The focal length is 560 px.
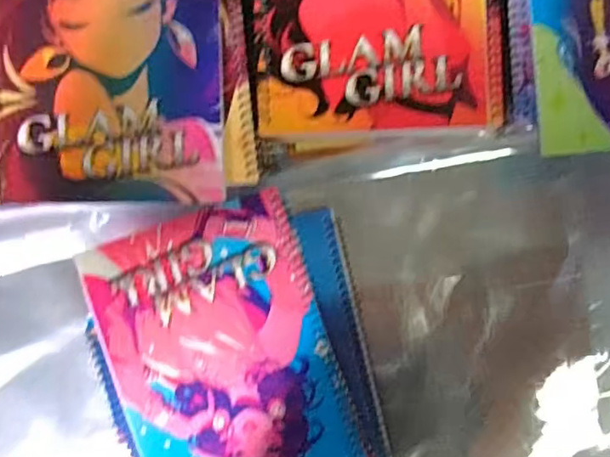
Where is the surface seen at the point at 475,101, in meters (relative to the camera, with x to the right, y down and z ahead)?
(0.109, -0.081, 0.351)

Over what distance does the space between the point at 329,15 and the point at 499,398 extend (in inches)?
11.85

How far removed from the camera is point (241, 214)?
15.03 inches

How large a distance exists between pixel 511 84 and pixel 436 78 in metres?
0.051

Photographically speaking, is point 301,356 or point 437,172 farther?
point 437,172

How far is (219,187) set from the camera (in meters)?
0.361

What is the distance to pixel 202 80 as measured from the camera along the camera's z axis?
1.184ft

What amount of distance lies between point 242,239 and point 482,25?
8.26 inches

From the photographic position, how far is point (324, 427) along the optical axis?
14.92 inches

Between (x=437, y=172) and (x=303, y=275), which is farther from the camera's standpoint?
(x=437, y=172)

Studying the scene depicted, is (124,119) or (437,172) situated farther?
(437,172)

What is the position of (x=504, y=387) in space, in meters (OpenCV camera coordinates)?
(0.152, 0.122, 0.413)

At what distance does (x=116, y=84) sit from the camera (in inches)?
14.31

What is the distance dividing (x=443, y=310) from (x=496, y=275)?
0.049m

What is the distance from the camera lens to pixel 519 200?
1.368ft

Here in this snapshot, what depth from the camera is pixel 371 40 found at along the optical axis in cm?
35.6

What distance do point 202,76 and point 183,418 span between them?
22.9 centimetres

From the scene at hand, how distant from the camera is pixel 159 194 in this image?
1.264 feet

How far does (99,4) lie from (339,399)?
0.992 feet

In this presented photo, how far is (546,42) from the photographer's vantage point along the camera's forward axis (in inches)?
13.70

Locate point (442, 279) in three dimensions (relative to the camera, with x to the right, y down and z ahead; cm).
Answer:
(10.6, 4.0, 42.0)
